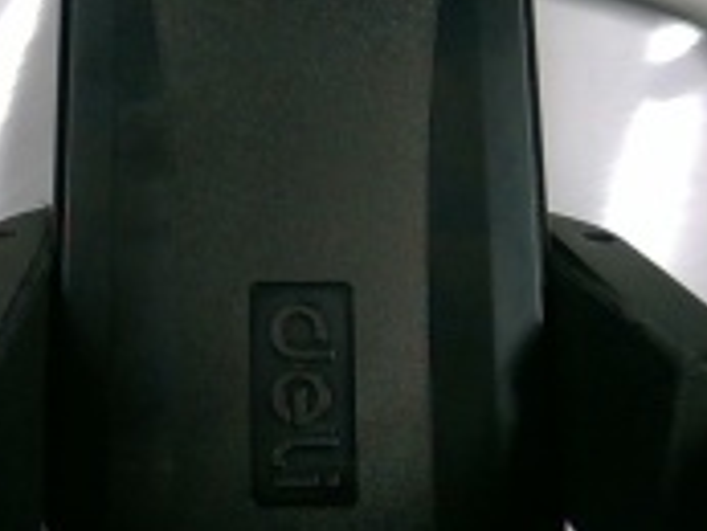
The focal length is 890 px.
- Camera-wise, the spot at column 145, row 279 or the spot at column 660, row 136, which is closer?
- The spot at column 145, row 279.
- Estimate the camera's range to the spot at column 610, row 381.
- 75 mm.
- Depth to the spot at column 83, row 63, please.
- 80 mm.
